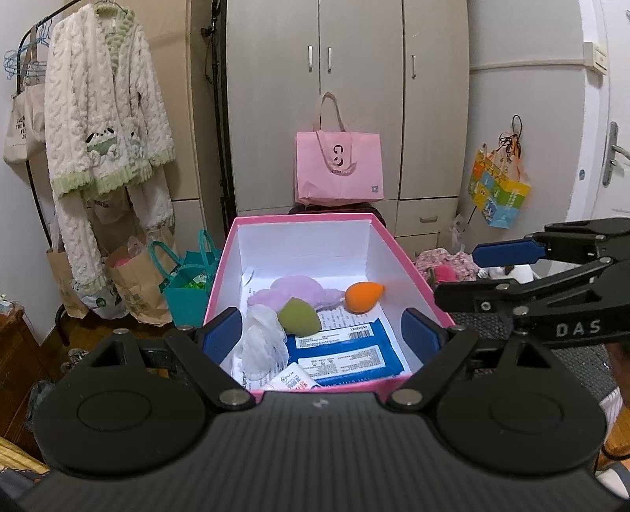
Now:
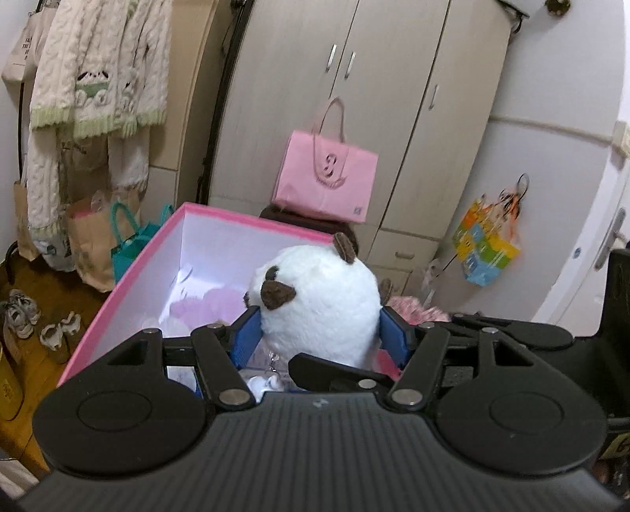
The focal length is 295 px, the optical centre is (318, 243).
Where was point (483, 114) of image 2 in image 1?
[463, 68]
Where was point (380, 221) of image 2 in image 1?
[398, 193]
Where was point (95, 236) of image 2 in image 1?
[141, 277]
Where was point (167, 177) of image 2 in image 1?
[191, 206]
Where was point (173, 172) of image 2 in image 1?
[196, 200]
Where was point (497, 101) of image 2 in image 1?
[472, 52]
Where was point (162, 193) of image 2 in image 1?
[191, 222]
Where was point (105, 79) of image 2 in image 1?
[112, 134]
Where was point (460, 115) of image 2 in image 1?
[442, 76]
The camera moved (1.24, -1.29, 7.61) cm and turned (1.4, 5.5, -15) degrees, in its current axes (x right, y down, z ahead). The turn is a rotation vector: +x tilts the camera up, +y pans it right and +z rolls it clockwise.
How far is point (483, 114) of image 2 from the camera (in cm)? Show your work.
In image 1: (463, 68)
Lens distortion: too large to triangulate
Estimated depth ≈ 104.0 cm
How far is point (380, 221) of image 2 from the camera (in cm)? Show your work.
In image 1: (398, 193)
Lens distortion: small
With the camera's turn undone = (398, 193) rotated by (-1.4, -5.5, 15) degrees = (377, 220)
Disparity in x = 377 − 380 = -3 px, too small to triangulate
Estimated depth ≈ 121.4 cm
